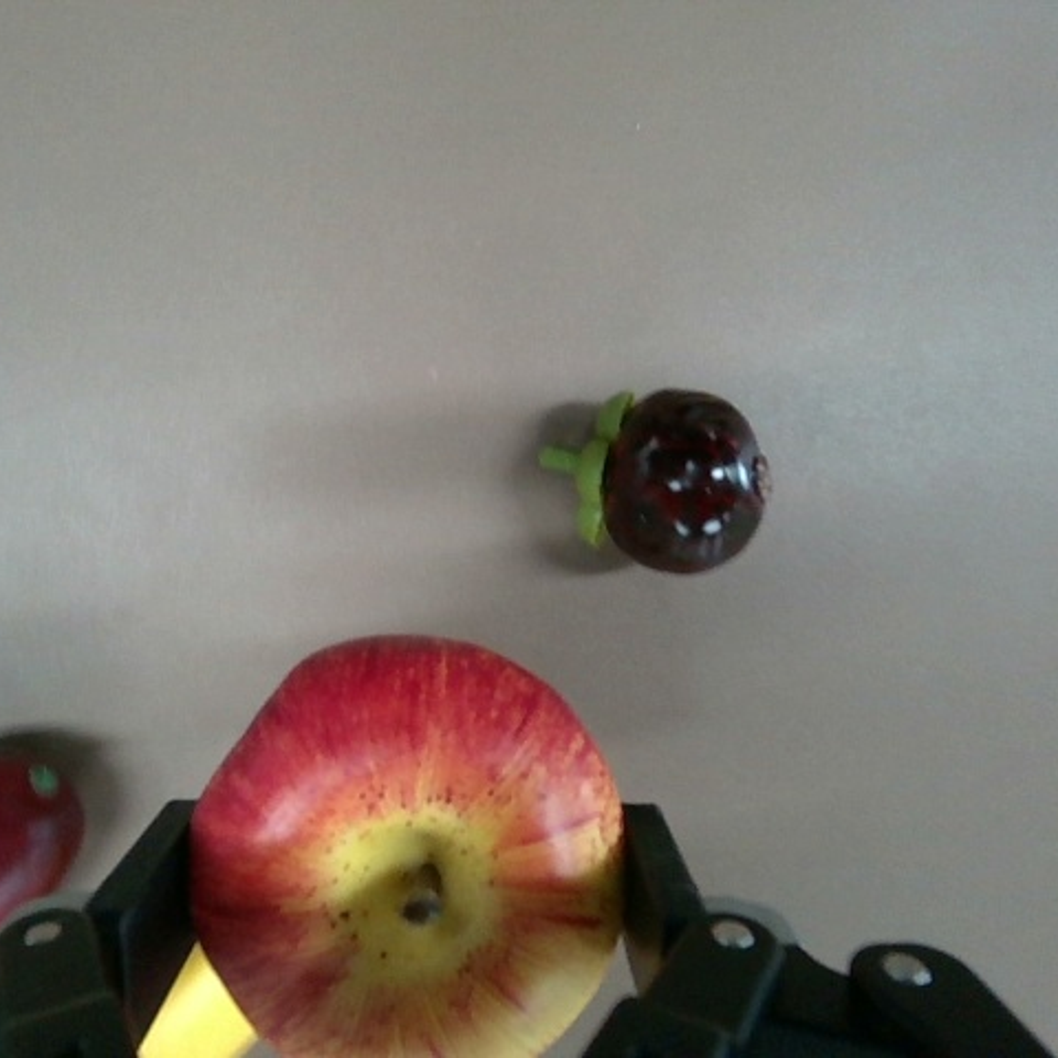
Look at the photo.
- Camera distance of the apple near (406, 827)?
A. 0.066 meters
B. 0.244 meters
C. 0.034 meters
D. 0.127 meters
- D
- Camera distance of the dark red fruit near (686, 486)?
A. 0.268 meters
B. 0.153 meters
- A
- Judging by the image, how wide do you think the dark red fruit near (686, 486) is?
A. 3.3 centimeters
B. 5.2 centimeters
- B
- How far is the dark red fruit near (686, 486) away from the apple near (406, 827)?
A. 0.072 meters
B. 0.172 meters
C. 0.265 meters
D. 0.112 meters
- B
